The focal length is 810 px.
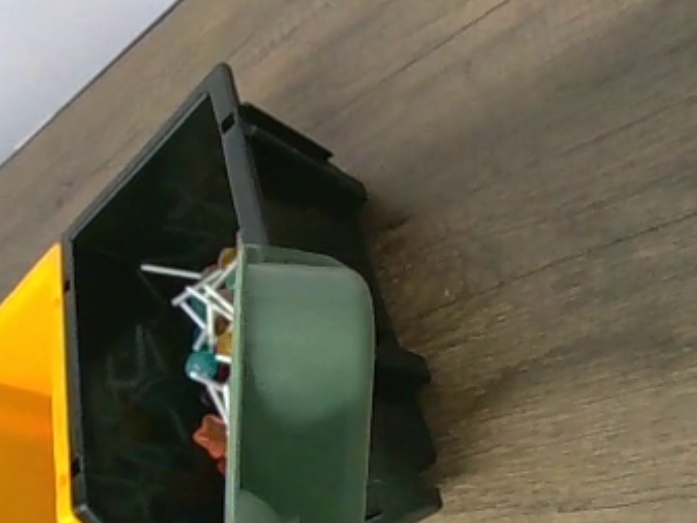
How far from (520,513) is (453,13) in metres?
0.21

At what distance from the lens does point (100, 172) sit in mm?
546

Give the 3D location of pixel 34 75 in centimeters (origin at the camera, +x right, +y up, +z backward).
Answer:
(-25.5, 15.1, -63.9)

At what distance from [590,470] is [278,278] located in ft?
0.52

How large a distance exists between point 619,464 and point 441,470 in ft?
0.20

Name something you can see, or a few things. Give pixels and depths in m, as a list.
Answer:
- green scoop [298, 375]: 0.124 m

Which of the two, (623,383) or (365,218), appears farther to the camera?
(365,218)

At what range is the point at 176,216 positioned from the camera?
0.37 m

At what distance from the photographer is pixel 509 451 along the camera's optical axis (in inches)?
10.48

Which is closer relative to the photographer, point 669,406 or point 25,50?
point 669,406

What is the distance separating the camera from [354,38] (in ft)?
1.31

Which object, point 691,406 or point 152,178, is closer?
point 691,406

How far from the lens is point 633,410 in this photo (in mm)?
245

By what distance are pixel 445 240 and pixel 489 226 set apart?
1.9 centimetres

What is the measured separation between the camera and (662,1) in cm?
28.8

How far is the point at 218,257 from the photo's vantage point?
38.9cm

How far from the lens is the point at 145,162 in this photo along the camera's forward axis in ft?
1.11

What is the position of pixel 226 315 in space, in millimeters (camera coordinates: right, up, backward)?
(-55, -24, -355)
